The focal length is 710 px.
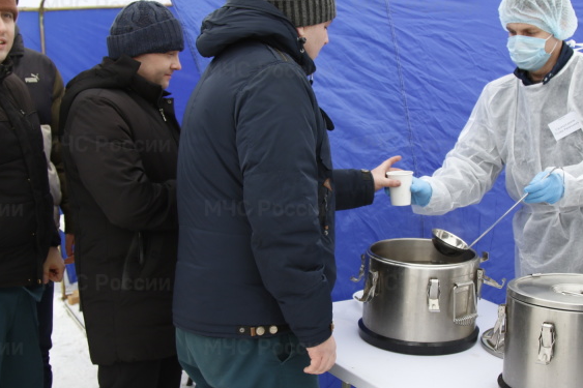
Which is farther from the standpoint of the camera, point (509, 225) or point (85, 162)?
point (509, 225)

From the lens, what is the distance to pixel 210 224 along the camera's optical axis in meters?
1.62

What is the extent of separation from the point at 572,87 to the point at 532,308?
90 centimetres

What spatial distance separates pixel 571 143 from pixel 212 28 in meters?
1.12

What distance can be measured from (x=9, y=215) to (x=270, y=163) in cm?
105

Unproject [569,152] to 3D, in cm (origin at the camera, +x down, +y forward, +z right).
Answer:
(-12, 209, 81)

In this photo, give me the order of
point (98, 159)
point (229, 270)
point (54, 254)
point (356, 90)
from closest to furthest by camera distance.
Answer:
point (229, 270)
point (98, 159)
point (54, 254)
point (356, 90)

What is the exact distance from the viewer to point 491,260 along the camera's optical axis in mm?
3282

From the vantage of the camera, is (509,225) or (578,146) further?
(509,225)

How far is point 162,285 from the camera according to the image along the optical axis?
2.17 metres

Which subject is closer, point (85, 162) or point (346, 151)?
point (85, 162)

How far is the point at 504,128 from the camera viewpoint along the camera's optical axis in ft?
7.48

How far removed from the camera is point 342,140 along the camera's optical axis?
2.90 metres

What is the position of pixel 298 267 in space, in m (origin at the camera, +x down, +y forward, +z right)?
(0.15, 1.51, 0.02)

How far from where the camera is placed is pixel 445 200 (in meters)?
2.19

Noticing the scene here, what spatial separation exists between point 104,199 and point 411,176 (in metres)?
0.87

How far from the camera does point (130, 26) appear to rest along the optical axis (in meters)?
2.22

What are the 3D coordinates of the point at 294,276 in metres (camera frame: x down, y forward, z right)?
(0.17, 1.50, 0.01)

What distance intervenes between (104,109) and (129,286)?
1.73ft

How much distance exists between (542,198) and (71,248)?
2.55 metres

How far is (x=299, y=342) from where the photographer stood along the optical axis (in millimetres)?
1657

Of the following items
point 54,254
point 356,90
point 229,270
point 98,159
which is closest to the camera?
point 229,270

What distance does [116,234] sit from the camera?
7.01ft
